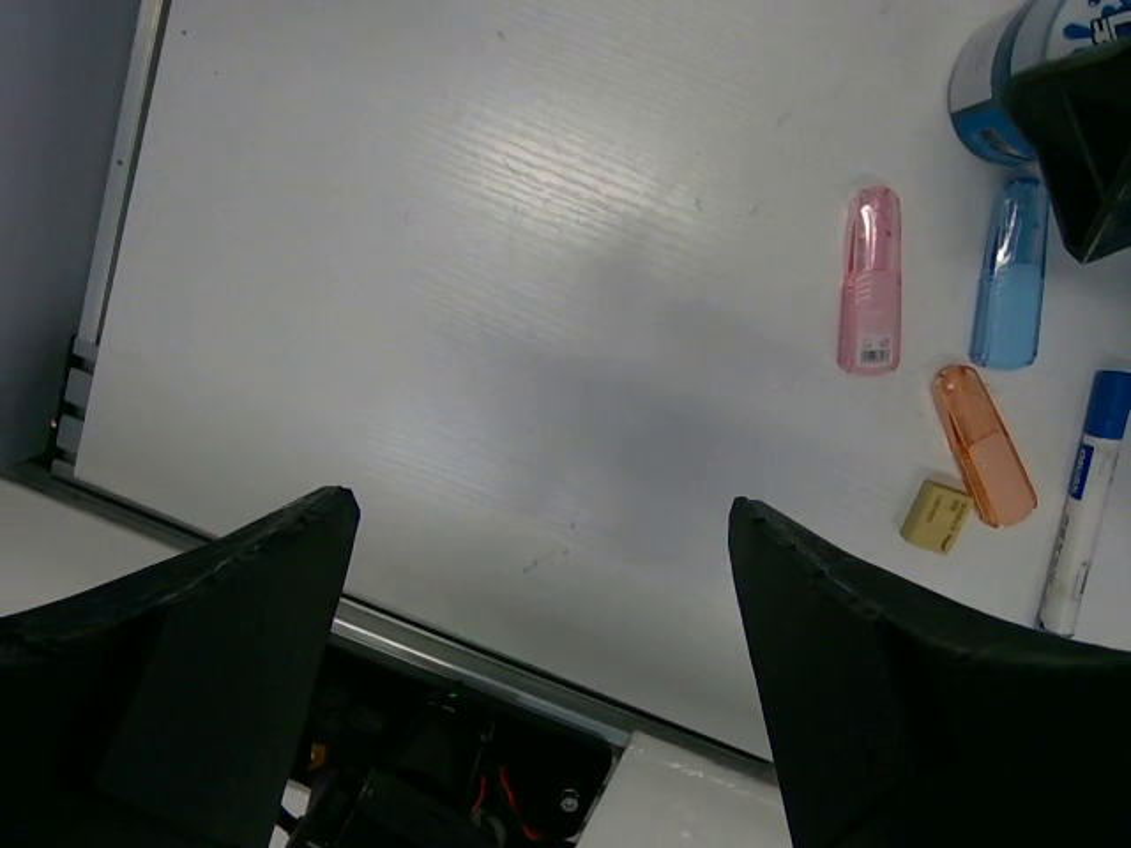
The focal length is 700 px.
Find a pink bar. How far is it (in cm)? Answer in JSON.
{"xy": [870, 295], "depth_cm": 31.8}
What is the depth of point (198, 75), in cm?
32.8
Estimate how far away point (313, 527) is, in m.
0.128
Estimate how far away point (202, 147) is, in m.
0.336
